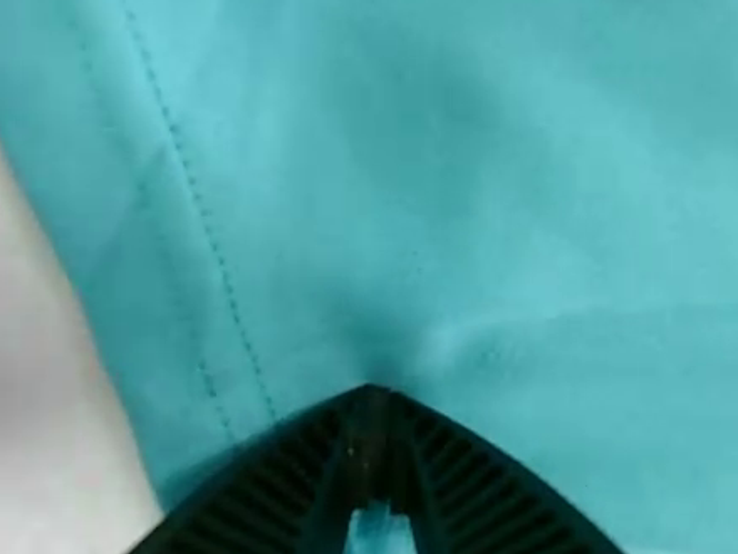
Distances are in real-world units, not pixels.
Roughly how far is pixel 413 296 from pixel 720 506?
0.211 ft

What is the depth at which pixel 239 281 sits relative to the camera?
0.11 m

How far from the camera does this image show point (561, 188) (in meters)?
0.11

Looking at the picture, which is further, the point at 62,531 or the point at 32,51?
the point at 62,531

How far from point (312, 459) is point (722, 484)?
70mm

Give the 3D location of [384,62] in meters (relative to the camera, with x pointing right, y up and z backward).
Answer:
(0.002, 0.030, -0.107)

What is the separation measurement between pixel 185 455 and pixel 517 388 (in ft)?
0.17

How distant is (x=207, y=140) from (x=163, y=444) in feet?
0.15

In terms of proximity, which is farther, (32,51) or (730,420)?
(730,420)

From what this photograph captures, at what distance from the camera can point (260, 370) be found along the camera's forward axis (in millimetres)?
114

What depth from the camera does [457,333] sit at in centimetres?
11.7

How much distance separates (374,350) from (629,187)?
0.150 feet

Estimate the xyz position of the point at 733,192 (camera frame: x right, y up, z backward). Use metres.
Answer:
(0.055, 0.013, -0.112)

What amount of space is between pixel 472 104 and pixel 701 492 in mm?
75

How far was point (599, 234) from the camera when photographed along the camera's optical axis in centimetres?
11.3

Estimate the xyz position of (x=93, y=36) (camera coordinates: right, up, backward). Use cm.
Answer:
(-3.5, 3.0, -10.0)

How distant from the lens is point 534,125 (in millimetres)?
109

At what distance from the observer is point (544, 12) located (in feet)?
0.34

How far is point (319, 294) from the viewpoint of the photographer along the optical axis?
11.4 cm

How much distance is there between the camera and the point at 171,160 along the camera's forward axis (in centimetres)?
10.5
